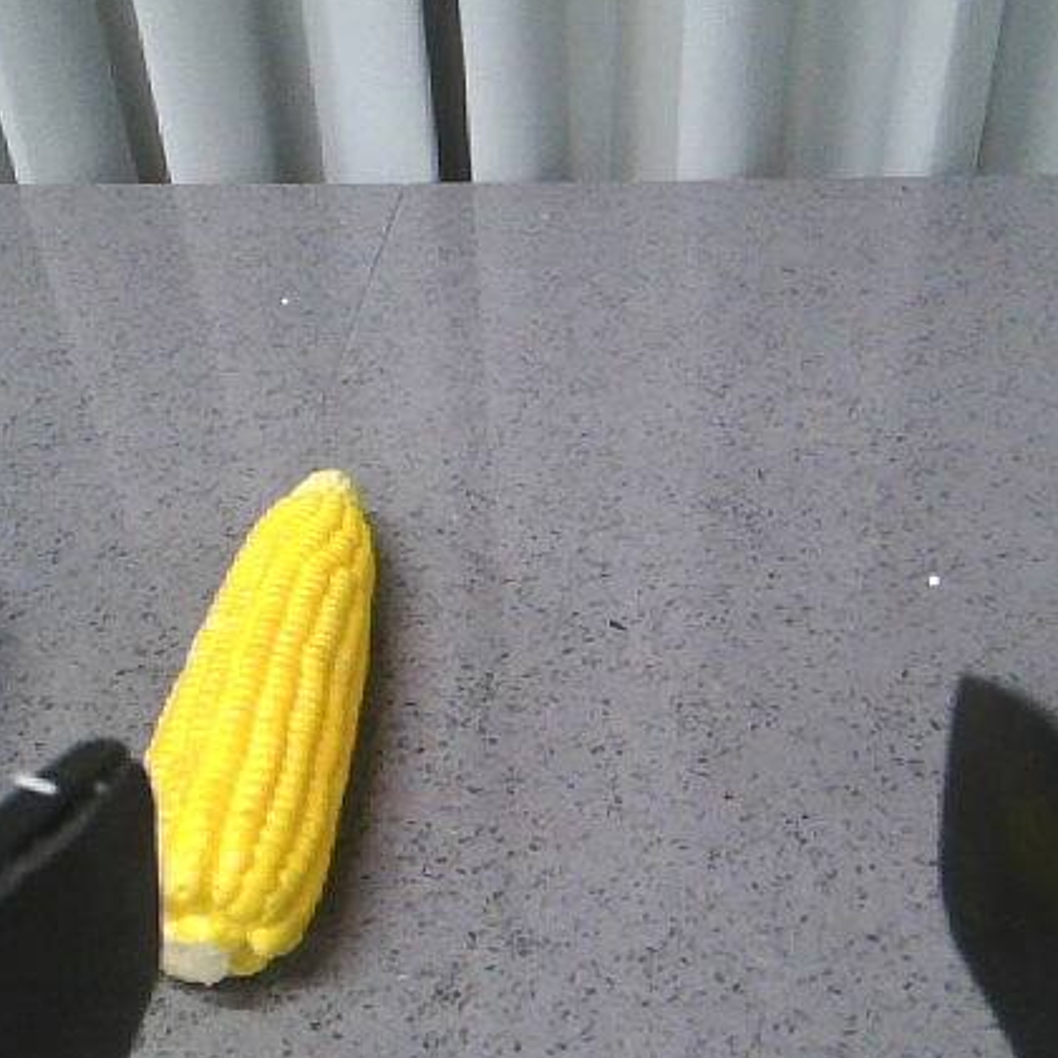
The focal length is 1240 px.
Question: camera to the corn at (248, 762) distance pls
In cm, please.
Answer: 29.8 centimeters

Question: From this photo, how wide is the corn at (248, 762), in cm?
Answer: 4.8 centimeters

